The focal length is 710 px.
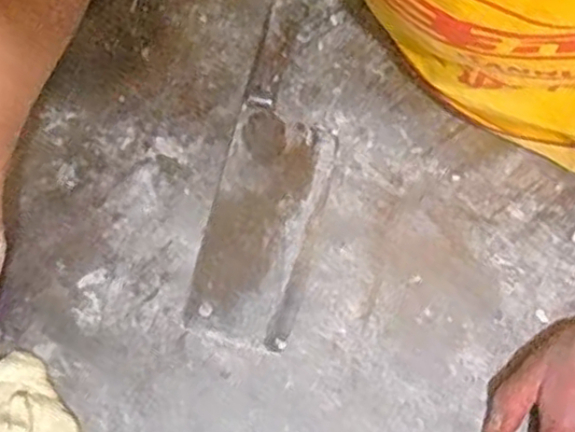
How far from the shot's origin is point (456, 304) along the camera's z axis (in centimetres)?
51.5

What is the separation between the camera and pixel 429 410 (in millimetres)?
489

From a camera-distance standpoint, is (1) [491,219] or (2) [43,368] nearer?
(2) [43,368]

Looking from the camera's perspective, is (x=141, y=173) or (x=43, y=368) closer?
(x=43, y=368)

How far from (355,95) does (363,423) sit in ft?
0.814

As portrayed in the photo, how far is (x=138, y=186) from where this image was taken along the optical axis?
0.535m

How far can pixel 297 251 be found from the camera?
0.519 meters

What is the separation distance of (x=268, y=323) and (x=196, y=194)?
110mm

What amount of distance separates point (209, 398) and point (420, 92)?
0.937ft

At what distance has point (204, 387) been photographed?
19.27 inches

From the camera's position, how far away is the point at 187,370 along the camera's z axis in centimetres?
49.3

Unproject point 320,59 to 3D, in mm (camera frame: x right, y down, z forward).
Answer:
(26, -127, 575)

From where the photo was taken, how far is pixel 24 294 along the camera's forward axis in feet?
1.658

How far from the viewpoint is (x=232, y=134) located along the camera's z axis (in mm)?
547

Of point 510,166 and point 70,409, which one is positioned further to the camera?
point 510,166

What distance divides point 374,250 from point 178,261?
143mm

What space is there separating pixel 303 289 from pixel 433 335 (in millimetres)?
96

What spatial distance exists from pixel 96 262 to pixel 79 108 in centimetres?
12.6

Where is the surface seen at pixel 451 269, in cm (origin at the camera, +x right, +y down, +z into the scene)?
(11.9, 3.9, 52.4)

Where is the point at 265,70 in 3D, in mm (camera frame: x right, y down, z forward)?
(-18, -114, 555)

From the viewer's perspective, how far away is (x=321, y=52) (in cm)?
57.8
